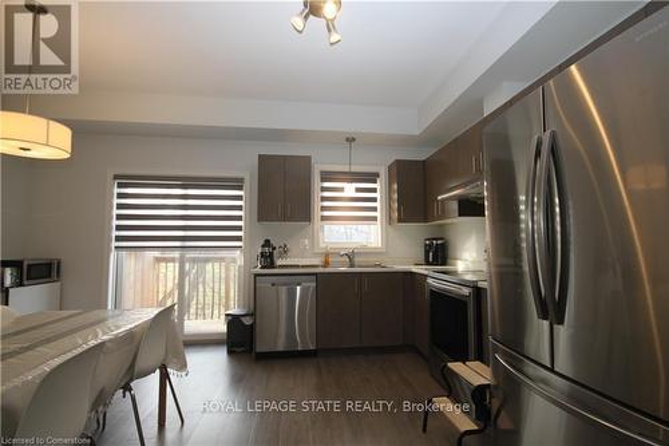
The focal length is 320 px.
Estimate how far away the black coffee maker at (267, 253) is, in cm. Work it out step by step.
Endpoints: (267, 238), (266, 268)
Actual size ≈ 35.6 cm
Size in the image = √((267 - 266)² + (268 - 238)²) = 30 px
Depth = focal length · actual size / size in the image = 320 · 35.6 / 30 = 379.7 cm
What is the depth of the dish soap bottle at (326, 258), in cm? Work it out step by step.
Endpoints: (326, 246), (326, 267)
Actual size ≈ 26.1 cm
Size in the image = 267 - 246 = 21 px
Depth = focal length · actual size / size in the image = 320 · 26.1 / 21 = 397.7 cm
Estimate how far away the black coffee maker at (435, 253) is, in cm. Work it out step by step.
Endpoints: (435, 237), (435, 265)
Actual size ≈ 35.7 cm
Size in the image = 265 - 237 = 28 px
Depth = focal length · actual size / size in the image = 320 · 35.7 / 28 = 408.0 cm
